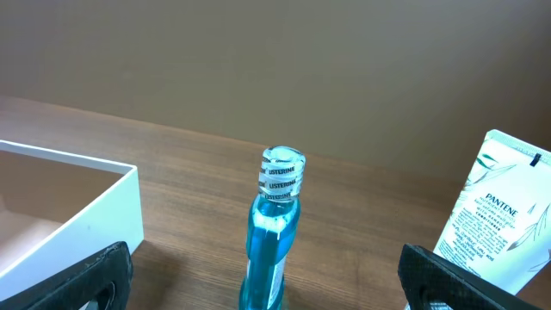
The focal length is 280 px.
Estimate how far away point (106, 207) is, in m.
0.252
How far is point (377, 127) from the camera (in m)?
0.576
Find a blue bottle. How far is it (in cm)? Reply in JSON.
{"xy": [275, 237], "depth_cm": 19.8}
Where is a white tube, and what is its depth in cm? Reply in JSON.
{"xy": [494, 228], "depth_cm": 18.5}
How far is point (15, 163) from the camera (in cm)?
30.9
